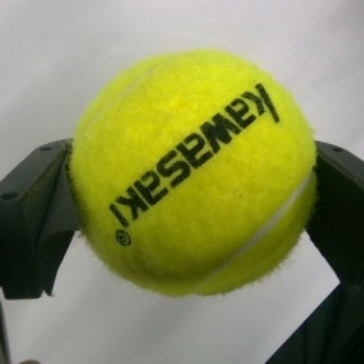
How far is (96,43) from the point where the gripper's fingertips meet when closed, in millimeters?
103

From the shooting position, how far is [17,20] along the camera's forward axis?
0.161m

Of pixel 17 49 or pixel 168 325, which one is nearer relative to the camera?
pixel 17 49

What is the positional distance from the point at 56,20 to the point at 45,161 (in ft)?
0.363

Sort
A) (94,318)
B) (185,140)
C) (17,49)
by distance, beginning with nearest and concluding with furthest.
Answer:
(185,140)
(17,49)
(94,318)

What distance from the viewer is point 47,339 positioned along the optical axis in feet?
0.620

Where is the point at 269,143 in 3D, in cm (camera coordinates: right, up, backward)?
(2.0, 0.9, -7.6)

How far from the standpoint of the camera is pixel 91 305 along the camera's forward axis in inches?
7.54

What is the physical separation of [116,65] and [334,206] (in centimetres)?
13.3

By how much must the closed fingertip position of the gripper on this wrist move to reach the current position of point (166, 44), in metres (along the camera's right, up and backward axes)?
(-0.010, 0.070, -0.070)

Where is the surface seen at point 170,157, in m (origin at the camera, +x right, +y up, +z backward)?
(-0.003, 0.006, -0.073)

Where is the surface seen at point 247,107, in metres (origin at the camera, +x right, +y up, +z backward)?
(0.015, 0.017, -0.076)

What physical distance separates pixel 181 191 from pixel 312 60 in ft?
0.539

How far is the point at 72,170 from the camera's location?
90 millimetres

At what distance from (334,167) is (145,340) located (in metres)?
0.165

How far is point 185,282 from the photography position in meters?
0.080

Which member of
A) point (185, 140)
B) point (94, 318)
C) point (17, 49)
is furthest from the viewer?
point (94, 318)

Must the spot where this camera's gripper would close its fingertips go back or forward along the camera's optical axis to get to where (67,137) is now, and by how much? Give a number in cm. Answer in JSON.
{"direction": "forward", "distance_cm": 6.7}

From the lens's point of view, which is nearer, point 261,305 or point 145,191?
point 145,191

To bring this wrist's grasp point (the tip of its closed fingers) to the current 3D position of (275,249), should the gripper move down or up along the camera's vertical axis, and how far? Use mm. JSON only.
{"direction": "down", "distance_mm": 21}

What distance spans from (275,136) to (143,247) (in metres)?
0.041

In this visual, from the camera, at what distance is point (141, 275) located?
0.082m

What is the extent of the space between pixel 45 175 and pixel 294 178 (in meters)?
0.062

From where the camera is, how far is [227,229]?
0.074m

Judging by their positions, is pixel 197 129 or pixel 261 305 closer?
pixel 197 129

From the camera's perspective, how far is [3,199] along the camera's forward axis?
0.072 m

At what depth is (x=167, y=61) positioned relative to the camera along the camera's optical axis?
83mm
